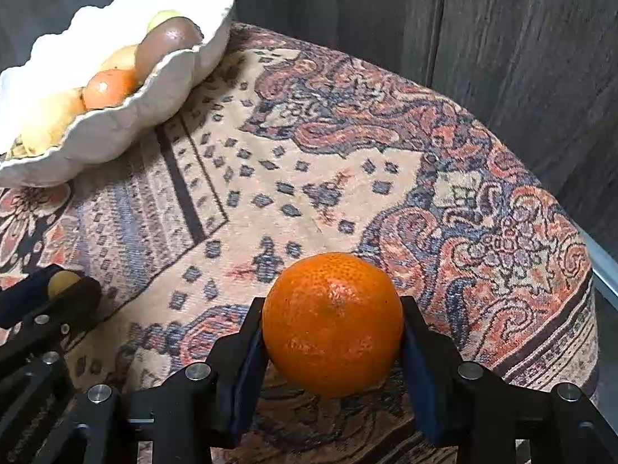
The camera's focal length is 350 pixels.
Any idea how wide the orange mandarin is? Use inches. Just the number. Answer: 1.7
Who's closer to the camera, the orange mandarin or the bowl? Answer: orange mandarin
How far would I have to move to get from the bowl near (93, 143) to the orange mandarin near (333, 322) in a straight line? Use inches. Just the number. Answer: 7.2
